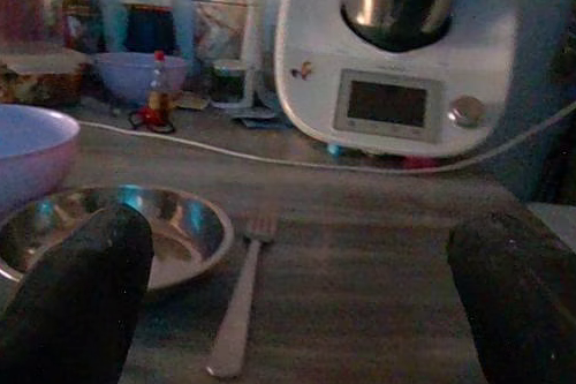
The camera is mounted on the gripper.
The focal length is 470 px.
Q: If the small dark screen at 385,104 is handed over to where the fork at 239,308 sits, which way does it travel in the image, left or right?
A: left
Q: Is there more horizontal room between the small dark screen at 385,104 and the left edge of the photo than between it and the right edge?
A: yes
